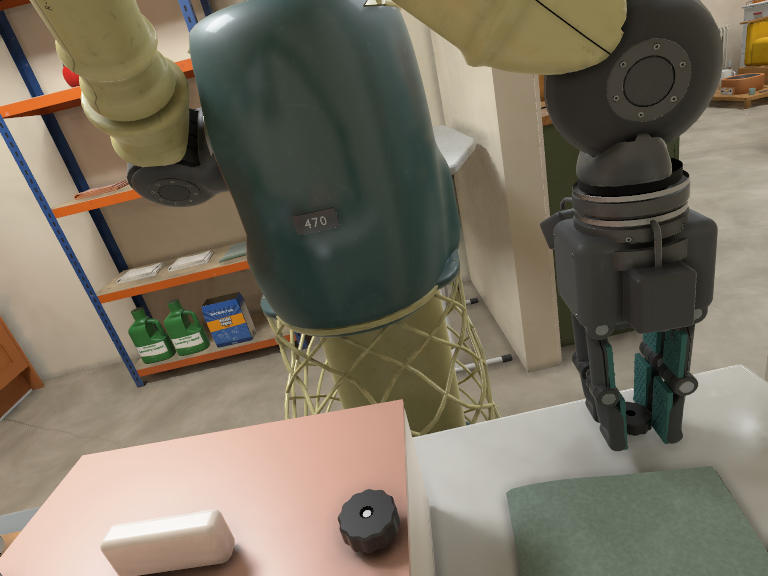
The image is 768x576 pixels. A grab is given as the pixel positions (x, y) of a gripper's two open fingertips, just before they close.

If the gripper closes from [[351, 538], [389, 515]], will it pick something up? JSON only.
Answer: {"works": false, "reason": "too_narrow"}

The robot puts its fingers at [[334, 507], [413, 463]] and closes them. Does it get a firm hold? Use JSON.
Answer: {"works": false, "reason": "slips"}

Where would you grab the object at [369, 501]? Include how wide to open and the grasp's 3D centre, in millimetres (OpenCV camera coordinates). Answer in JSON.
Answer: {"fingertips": [[322, 551], [419, 508]], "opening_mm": 50, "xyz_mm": [-6, 116, 225]}

